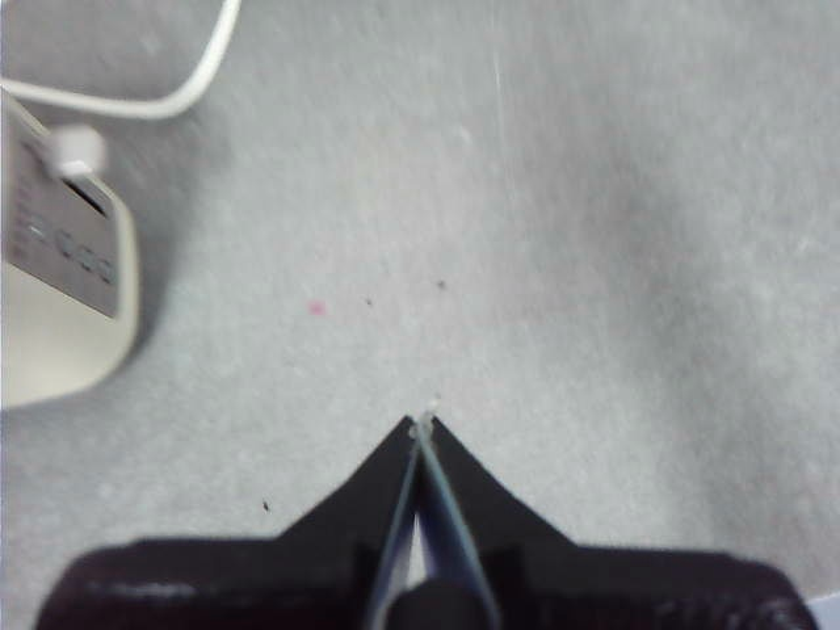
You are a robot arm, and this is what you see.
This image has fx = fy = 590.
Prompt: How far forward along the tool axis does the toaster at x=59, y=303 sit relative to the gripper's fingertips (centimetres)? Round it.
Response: 17

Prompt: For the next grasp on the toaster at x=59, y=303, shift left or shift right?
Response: left

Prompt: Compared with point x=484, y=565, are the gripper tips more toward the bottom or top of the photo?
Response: top

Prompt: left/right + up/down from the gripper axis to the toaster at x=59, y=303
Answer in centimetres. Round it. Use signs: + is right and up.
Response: (-19, -3)

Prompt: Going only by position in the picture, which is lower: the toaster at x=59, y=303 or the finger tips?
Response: the finger tips

